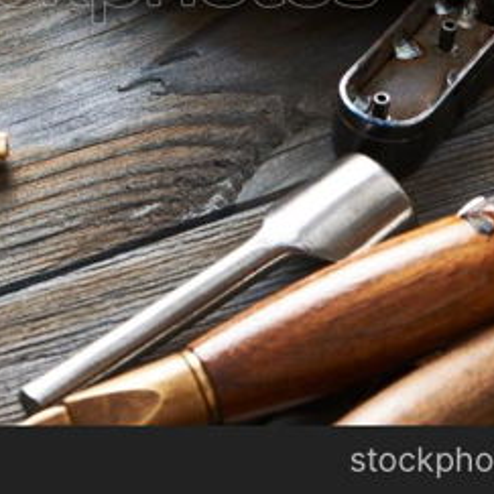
Query: Give me the range from the camera to the silver metal rod tool located at (279, 236).
Result: 57.4cm
